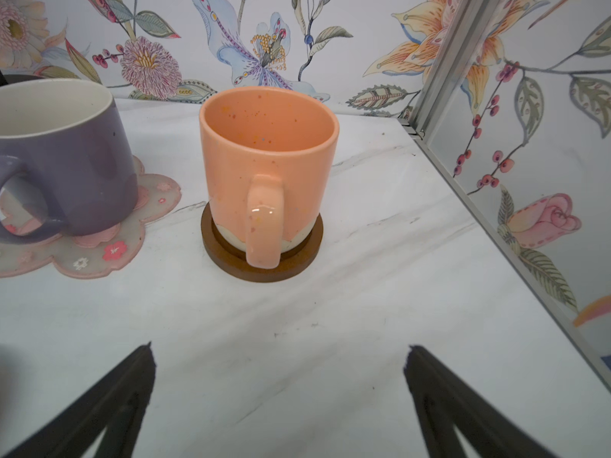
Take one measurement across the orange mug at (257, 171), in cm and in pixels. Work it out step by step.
Real size ≈ 11.7 cm
Edge pixels: (240, 249), (277, 87)
Size in pixels = √((277 − 240)² + (249 − 87)²) = 166 px
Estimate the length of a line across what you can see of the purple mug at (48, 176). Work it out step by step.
Real size ≈ 11.4 cm
Edge pixels: (34, 80), (57, 233)
Size in pixels = √((57 − 34)² + (233 − 80)²) = 155 px
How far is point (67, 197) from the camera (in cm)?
18.0
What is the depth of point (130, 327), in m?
0.168
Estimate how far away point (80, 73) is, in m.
0.408
